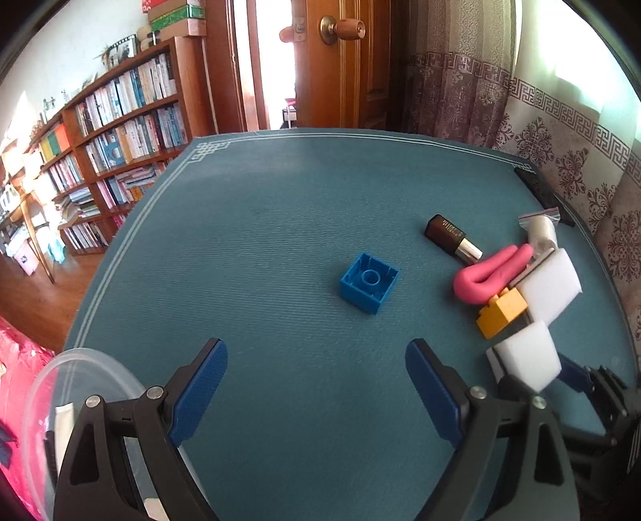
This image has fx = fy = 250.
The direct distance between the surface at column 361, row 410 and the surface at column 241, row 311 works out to 11 cm.
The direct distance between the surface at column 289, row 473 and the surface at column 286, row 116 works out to 304 cm.
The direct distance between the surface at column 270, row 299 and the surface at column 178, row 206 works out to 19 cm.
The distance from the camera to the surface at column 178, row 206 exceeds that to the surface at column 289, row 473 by 16 cm.
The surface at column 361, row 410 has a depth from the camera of 13 cm.
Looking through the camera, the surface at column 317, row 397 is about 14 cm away.
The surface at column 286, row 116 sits 242 cm from the camera.
